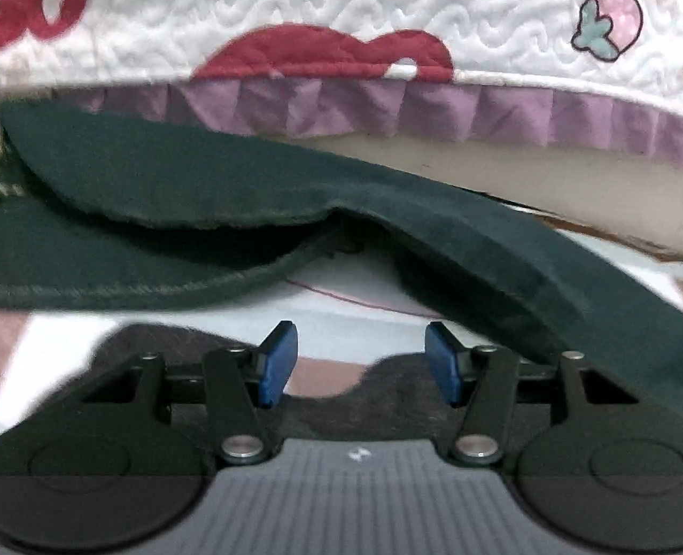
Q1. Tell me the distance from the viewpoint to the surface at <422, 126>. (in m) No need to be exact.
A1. 0.28 meters

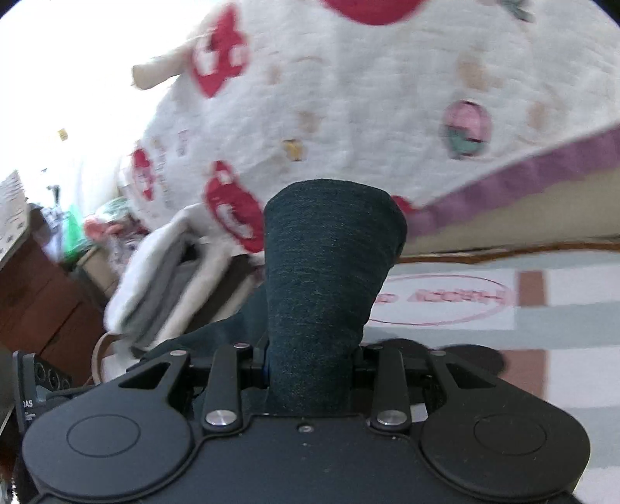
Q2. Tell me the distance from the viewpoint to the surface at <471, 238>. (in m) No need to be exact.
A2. 0.39 meters

